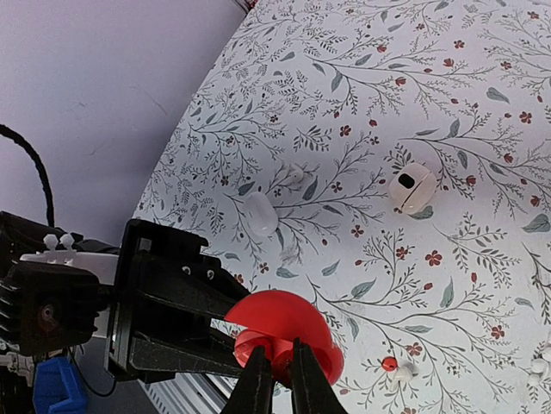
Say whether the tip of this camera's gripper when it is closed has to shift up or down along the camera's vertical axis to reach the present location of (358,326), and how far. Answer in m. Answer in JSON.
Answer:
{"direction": "down", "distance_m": 0.079}

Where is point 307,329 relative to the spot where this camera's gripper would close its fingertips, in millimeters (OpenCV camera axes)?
(10, -7, 8)

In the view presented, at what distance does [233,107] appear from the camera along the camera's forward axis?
0.52 m

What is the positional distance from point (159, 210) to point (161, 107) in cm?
26.0

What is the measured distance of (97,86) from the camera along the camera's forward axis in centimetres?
50.9

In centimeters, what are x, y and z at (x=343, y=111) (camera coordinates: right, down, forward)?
(9.2, -12.8, 38.4)

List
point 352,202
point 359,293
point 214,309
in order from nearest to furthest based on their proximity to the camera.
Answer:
point 214,309
point 359,293
point 352,202

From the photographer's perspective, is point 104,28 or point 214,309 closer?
point 214,309

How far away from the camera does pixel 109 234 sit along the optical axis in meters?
0.66

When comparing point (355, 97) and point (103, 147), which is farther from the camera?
point (103, 147)

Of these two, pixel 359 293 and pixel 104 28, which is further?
pixel 104 28

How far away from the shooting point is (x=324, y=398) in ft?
0.20

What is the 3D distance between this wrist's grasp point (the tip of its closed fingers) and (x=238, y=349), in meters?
0.03

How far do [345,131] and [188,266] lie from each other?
28.8cm

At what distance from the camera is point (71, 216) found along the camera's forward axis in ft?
1.86

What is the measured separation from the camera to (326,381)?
0.07 meters

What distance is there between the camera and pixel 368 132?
0.35 metres

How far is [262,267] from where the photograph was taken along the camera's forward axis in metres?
0.38

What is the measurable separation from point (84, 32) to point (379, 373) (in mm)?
748

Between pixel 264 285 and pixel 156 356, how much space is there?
0.25m

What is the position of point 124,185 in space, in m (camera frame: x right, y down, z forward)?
(-0.368, -0.046, 0.645)

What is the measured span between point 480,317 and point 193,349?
10.31 inches

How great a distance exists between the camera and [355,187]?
1.128ft

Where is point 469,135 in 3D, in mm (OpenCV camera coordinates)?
(220, -79, 279)

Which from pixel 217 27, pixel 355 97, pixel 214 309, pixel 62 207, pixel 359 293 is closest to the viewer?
pixel 214 309

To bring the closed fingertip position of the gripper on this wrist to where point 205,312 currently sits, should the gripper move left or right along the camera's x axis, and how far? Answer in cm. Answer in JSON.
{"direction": "left", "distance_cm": 3.6}

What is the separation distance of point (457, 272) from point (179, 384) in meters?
0.43
